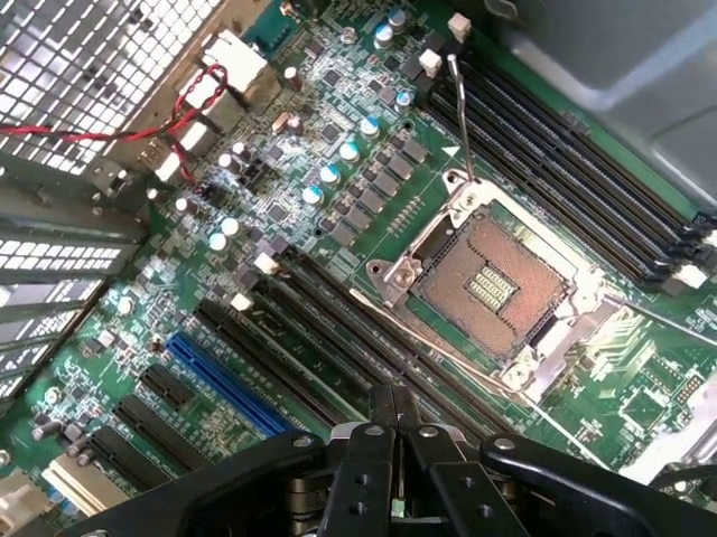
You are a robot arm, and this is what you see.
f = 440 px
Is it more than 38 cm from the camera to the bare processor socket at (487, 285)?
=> No
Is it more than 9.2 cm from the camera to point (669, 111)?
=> Yes
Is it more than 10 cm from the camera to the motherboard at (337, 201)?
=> Yes
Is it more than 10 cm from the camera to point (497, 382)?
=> Yes
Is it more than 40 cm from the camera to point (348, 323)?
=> No
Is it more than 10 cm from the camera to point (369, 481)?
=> No
